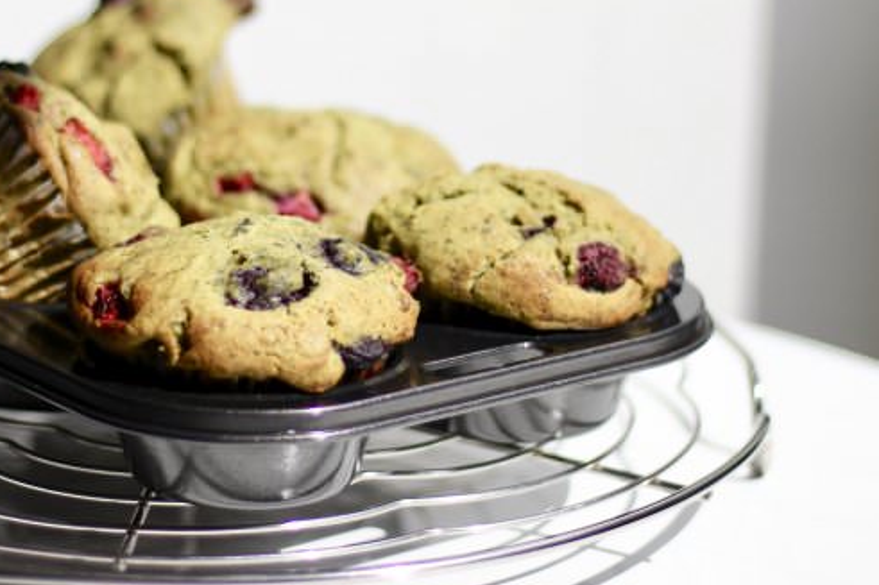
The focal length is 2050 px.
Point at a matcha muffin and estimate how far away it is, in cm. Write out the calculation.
Pixel: (246, 303)
Endpoints: (70, 292), (418, 306)
Size in pixels = sqrt((418 - 70)**2 + (306 - 292)**2) = 348 px
Real size ~ 8.5 cm
Distance from the camera = focal length * real size / size in pixels = 2050 * 8.5 / 348 = 50.1 cm
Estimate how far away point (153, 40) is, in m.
0.662
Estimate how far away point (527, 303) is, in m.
0.534
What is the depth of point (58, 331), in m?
0.532
